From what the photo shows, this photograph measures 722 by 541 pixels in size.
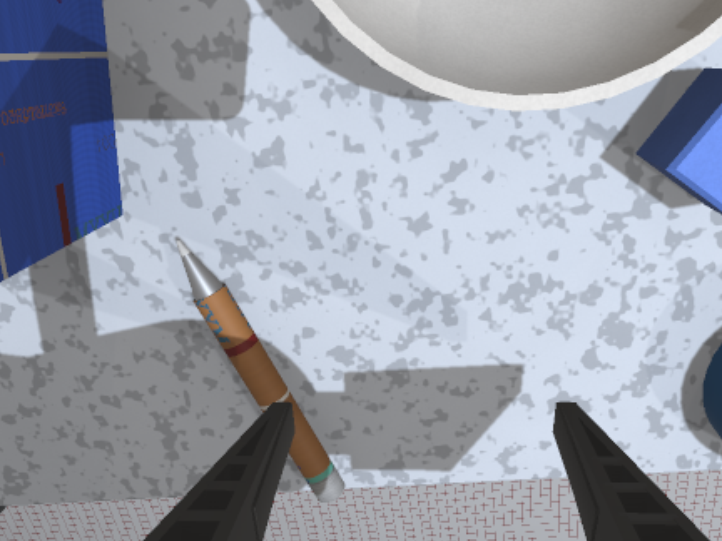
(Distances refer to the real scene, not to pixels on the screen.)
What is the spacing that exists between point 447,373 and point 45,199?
122mm

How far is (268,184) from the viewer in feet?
0.572

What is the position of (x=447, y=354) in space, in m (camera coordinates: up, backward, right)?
(-0.028, -0.187, 0.028)

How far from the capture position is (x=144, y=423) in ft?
0.687

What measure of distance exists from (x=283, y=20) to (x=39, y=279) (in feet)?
0.367

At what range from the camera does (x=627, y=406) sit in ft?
0.611

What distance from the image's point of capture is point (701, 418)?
0.606 ft

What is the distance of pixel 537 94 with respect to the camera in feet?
0.389

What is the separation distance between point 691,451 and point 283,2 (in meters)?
0.189

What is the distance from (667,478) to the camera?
2.945ft

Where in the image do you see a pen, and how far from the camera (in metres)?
[259,373], 0.185 metres

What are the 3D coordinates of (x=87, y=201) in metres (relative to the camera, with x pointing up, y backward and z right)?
(0.018, -0.162, -0.072)

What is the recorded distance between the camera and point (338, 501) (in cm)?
98.5

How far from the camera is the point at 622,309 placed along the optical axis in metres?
0.175
